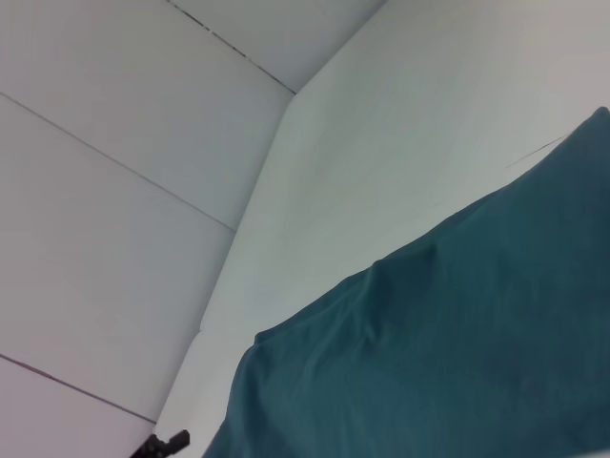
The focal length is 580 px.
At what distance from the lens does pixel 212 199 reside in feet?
3.746

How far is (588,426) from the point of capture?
293 millimetres

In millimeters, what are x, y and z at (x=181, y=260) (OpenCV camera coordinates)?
(-236, 55, 1057)

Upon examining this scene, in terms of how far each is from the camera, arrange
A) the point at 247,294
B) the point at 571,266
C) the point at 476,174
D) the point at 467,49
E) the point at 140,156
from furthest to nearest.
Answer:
the point at 140,156, the point at 247,294, the point at 467,49, the point at 476,174, the point at 571,266

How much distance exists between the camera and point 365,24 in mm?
1140

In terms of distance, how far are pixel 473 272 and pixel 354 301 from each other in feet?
0.531

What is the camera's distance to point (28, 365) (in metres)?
0.864

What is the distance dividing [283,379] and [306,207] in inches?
12.30

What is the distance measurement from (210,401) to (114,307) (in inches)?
11.19

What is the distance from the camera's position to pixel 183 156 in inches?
44.64

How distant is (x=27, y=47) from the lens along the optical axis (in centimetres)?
100.9

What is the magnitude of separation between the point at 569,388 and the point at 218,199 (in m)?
0.909

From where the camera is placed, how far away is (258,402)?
0.634 m

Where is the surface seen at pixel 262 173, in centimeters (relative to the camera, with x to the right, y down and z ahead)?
(-10.1, -12.1, 120.6)

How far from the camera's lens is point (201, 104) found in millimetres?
1187

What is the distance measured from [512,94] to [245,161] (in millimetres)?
756

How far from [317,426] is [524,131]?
308 millimetres

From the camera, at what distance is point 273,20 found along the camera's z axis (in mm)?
1176

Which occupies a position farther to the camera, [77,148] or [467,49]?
[77,148]

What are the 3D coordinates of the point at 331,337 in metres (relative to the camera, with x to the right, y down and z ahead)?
(0.020, 0.106, 0.576)

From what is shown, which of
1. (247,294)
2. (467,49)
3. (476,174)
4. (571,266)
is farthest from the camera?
(247,294)

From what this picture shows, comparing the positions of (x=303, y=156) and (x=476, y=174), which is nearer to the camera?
(x=476, y=174)
